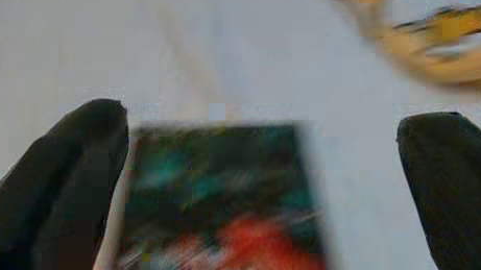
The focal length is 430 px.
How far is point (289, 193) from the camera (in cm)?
31.4
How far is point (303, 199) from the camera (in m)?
0.310
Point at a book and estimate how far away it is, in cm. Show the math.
Pixel: (221, 255)
Endpoints: (122, 230), (319, 230)
Size in pixels = 319 − 122 = 197 px
True size ≈ 13.5 cm
Depth = focal length × true size ÷ size in pixels = 430 × 13.5 ÷ 197 = 29.5 cm
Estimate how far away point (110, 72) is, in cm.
47.3
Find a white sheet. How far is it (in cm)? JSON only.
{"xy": [166, 8], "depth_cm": 58.6}
